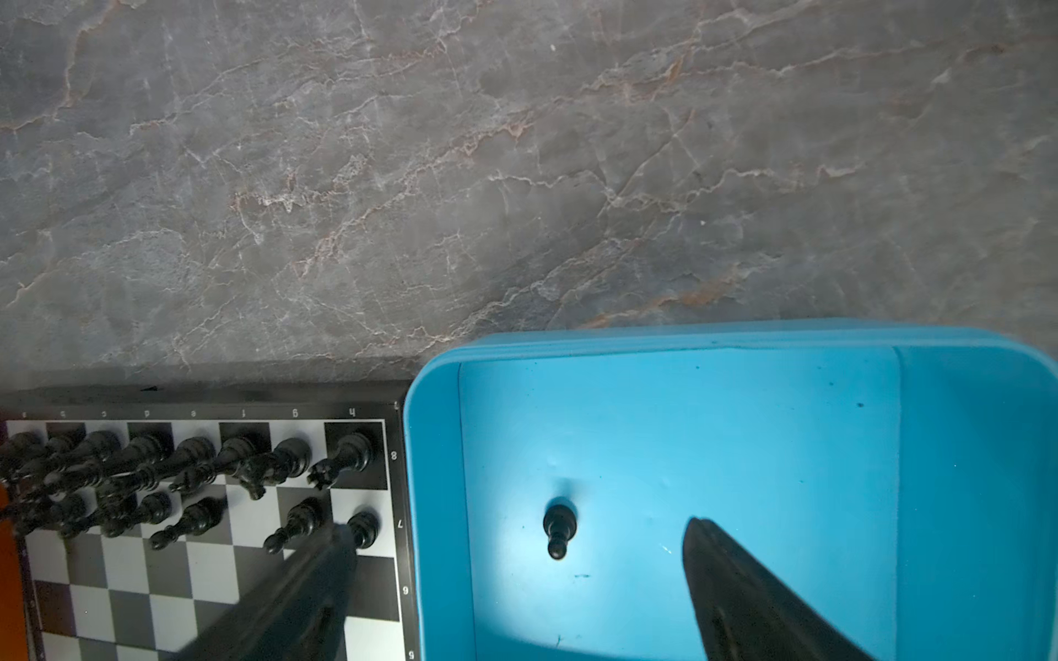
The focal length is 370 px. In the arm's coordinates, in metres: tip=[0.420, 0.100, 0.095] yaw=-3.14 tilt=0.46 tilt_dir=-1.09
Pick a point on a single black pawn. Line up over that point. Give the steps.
Single black pawn: pixel (558, 526)
Where the gripper would land: (551, 433)
Offset right in the picture ≈ 0.004 m
Offset up in the picture ≈ -0.036 m
Picture right, in the arm's axes = (cos(yaw), sin(yaw)) = (cos(-3.14), sin(-3.14)) = (-1.000, -0.002)
Picture up, in the arm's axes = (-sin(yaw), cos(yaw)) = (0.002, -1.000)
Move = offset right × picture right + offset up × picture up = 0.004 × (-1.000, -0.002) + (-0.036) × (0.002, -1.000) = (-0.004, 0.036) m
Target = tip + move = (0.420, 0.100) + (-0.004, 0.036) = (0.416, 0.136) m
Length of the move = √((-0.004)² + 0.036²) = 0.036 m
Lined up before the move (within 0.02 m)? 0.036 ≥ 0.02, so no
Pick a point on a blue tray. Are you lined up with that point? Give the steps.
Blue tray: pixel (436, 515)
Where the gripper would land: (551, 433)
Offset right in the picture ≈ -0.040 m
Offset up in the picture ≈ -0.021 m
Picture right, in the arm's axes = (cos(yaw), sin(yaw)) = (cos(-3.14), sin(-3.14)) = (-1.000, -0.002)
Picture up, in the arm's axes = (-sin(yaw), cos(yaw)) = (0.002, -1.000)
Move = offset right × picture right + offset up × picture up = -0.040 × (-1.000, -0.002) + (-0.021) × (0.002, -1.000) = (0.040, 0.021) m
Target = tip + move = (0.420, 0.100) + (0.040, 0.021) = (0.460, 0.121) m
Length of the move = √(0.040² + 0.021²) = 0.045 m
Lined up (within 0.02 m)? 0.045 ≥ 0.02, so no
